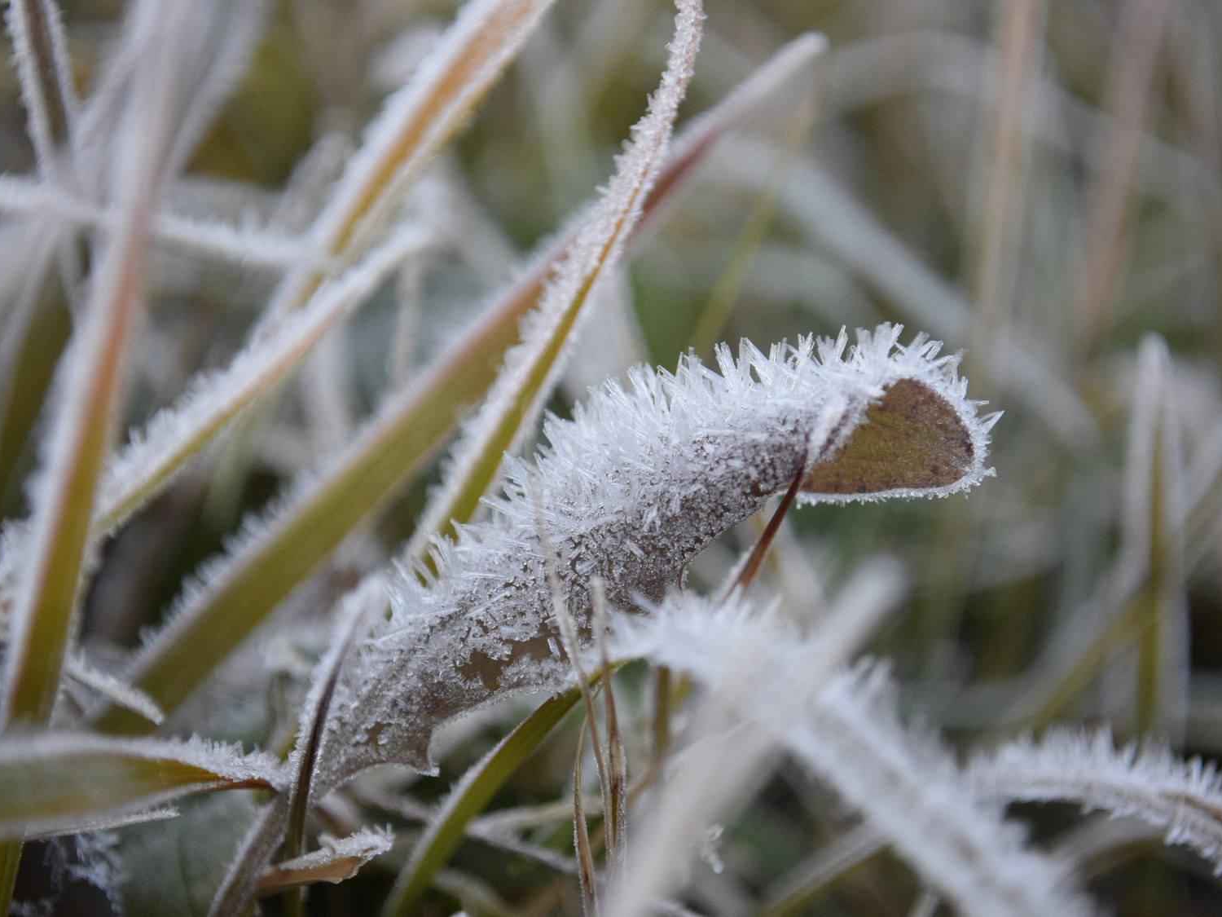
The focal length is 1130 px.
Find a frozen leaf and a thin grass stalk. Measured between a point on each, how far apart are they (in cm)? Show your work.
Frozen leaf: at (327, 861), depth ≈ 7.4 cm
Thin grass stalk: at (570, 649), depth ≈ 6.9 cm
Difference in the image plane ≈ 2.2 cm
Depth difference = 7.4 − 6.9 = 0.5 cm
Total distance = √(difference in the image plane² + depth difference²) = √(2.2² + 0.5²) = 2.3 cm
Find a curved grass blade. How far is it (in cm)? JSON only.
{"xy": [367, 467], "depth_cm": 9.2}
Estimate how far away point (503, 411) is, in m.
0.09
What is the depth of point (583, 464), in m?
0.07
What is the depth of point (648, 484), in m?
0.07
